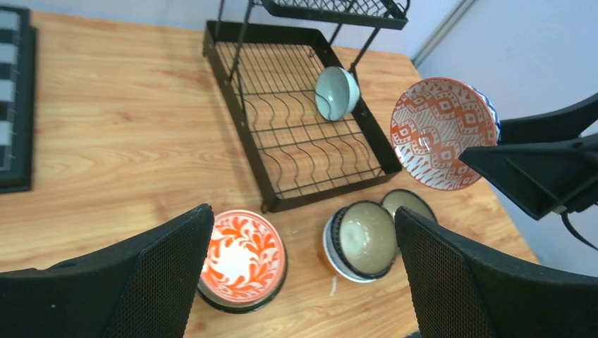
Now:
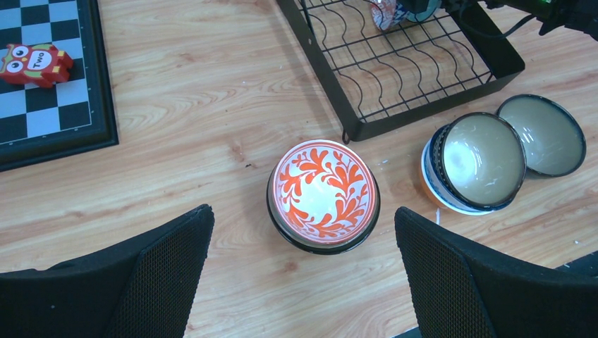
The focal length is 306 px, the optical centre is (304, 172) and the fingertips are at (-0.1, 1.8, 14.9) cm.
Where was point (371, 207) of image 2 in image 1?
[280, 271]
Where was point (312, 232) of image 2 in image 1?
[225, 292]
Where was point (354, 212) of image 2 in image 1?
[264, 275]
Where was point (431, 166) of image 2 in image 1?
[331, 240]
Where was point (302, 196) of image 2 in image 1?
[220, 258]
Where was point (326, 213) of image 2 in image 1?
[240, 274]
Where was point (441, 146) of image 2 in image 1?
[339, 224]
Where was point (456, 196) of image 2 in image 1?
[348, 266]
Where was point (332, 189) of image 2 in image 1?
[247, 253]
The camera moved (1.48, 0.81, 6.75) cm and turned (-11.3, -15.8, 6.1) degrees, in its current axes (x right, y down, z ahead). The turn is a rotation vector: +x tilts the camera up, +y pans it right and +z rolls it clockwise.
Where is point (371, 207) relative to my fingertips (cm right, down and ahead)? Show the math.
Match in image 1: (280, 271)
Lens distortion: small
With the camera's turn undone = (280, 271) rotated by (11.3, 15.8, -6.1) degrees = (372, 206)
Shift in x = 372 - 371 = 1 px, too small to triangulate
Depth by eye ≈ 33.2 cm
Right of the camera = (x - centre x) · depth / focal length = (371 - 304) · 33.2 / 306 = 7.3 cm
Down from the camera = (y - centre y) · depth / focal length = (207 - 172) · 33.2 / 306 = 3.8 cm
From the fingertips = (right, down, depth) - fingertips = (7.3, 3.8, 33.2) - (-0.1, 1.8, 14.9) = (7.4, 2.0, 18.3) cm
Is that point where the fingertips would close? no
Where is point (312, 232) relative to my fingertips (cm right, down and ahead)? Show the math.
Match in image 1: (225, 292)
Lens distortion: small
With the camera's turn undone = (225, 292) rotated by (11.3, 15.8, -6.1) degrees = (322, 227)
Shift in x = 322 - 312 = 10 px
Pixels from centre = 322 - 304 = 18 px
Depth = (focal length · move right - pixels from centre · move ahead) / shift = (306 · 1.48 - 18 · 6.75) / 10 = (452.88 - 121.5) / 10 = 331.38 / 10 = 33.1 cm
Right of the camera = (x - centre x) · depth / focal length = (312 - 304) · 33.1 / 306 = 0.9 cm
Down from the camera = (y - centre y) · depth / focal length = (232 - 172) · 33.1 / 306 = 6.5 cm
From the fingertips = (right, down, depth) - fingertips = (0.9, 6.5, 33.1) - (-0.1, 1.8, 14.9) = (1.0, 4.7, 18.2) cm
Is that point where the fingertips would close? no
